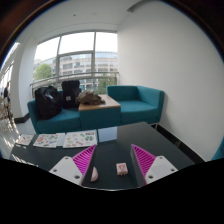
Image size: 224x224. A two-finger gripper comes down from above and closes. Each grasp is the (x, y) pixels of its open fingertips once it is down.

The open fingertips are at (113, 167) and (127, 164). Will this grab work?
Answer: Yes

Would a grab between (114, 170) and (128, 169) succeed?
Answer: Yes

